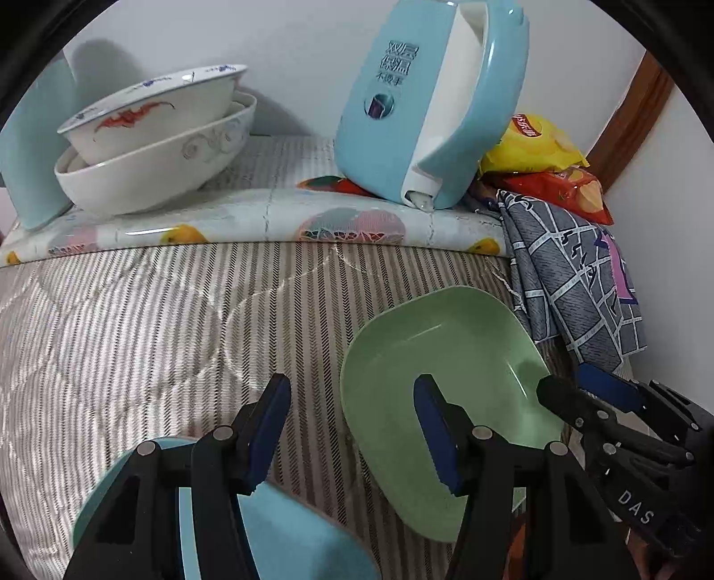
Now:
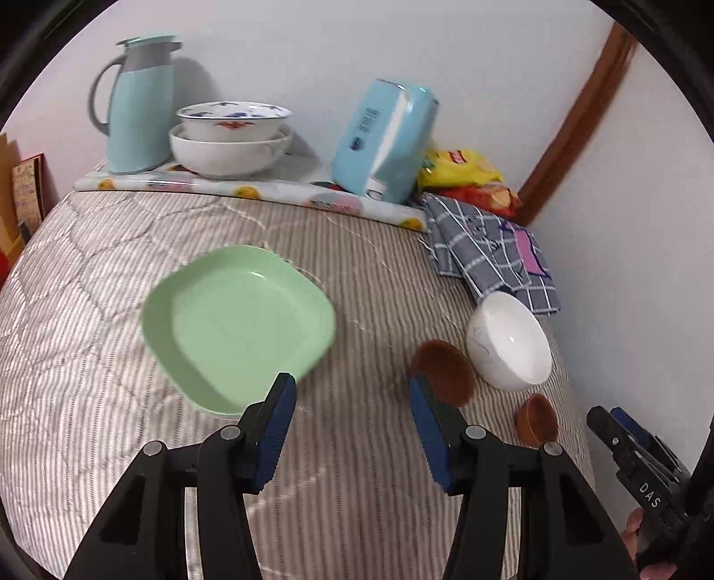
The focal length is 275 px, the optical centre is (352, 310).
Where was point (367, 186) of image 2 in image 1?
[407, 186]
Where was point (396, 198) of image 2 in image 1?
[452, 200]
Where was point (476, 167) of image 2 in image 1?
[553, 144]
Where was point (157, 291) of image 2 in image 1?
[80, 533]
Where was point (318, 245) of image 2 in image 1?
[330, 336]
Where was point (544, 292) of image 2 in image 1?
[633, 327]
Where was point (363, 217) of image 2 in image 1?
[405, 246]
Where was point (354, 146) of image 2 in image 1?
[373, 110]
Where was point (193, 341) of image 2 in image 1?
out of view
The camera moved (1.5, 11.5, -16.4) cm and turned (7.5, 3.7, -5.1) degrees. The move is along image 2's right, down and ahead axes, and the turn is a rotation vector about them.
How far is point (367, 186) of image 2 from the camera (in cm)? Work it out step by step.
In image 1: (407, 186)
Lens distortion: too large to triangulate
Estimated depth ≈ 38.3 cm
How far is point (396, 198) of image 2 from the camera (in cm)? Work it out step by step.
In image 1: (452, 200)
Lens distortion: too large to triangulate
Estimated depth ≈ 41.1 cm
